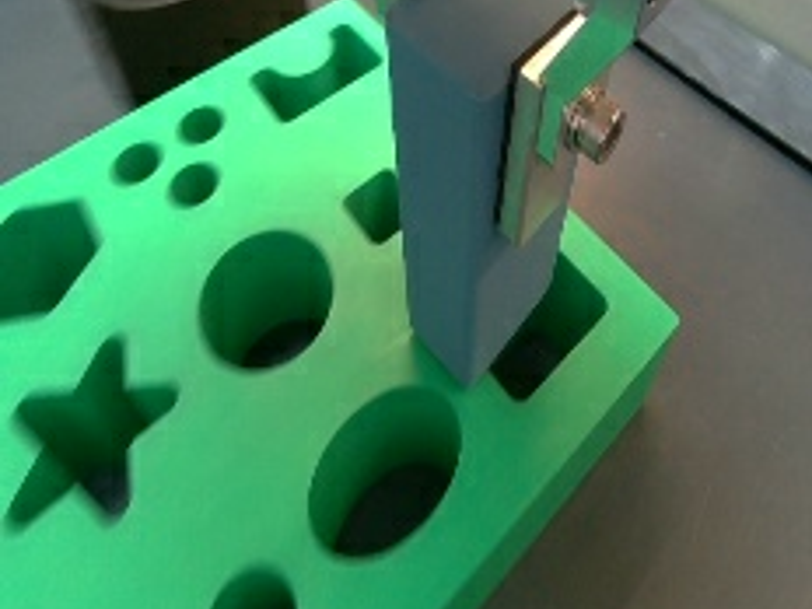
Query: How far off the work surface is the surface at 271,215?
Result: 4.9 centimetres
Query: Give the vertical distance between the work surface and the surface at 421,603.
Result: 5.0 centimetres
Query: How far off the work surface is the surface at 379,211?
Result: 3.1 centimetres
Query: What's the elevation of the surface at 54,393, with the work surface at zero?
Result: 4.9 centimetres
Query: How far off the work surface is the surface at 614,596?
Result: 0.0 centimetres
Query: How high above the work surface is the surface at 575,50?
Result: 16.0 centimetres
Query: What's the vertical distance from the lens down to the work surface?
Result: 22.3 centimetres
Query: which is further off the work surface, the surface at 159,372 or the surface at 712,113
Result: the surface at 159,372
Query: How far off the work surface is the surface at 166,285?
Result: 4.9 centimetres
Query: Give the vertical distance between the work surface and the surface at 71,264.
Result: 2.0 centimetres
